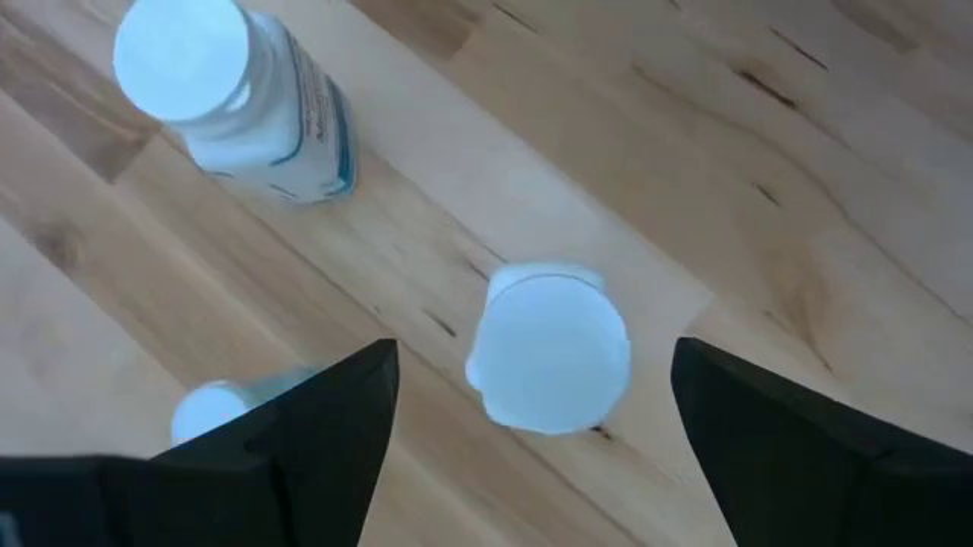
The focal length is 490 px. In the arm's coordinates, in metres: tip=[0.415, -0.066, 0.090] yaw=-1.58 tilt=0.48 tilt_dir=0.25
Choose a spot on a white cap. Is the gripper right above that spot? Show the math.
White cap: at (551, 347)
Going straight down, the gripper lands at: (543, 359)
Gap right in the picture ≈ 0.001 m
Gap up in the picture ≈ 0.003 m
Picture right, in the arm's axes = (cos(yaw), sin(yaw)) = (cos(-1.58), sin(-1.58)) = (-0.009, -1.000)
Picture up, in the arm's axes = (-sin(yaw), cos(yaw)) = (1.000, -0.009)
Move = gap right × picture right + gap up × picture up = 0.001 × (-0.009, -1.000) + 0.003 × (1.000, -0.009) = (0.003, -0.001) m
Target = tip + move = (0.415, -0.066) + (0.003, -0.001) = (0.418, -0.067) m
Length of the move = √(0.003² + (-0.001)²) = 0.003 m
Lined up (within 0.02 m)? 0.003 < 0.02, so yes
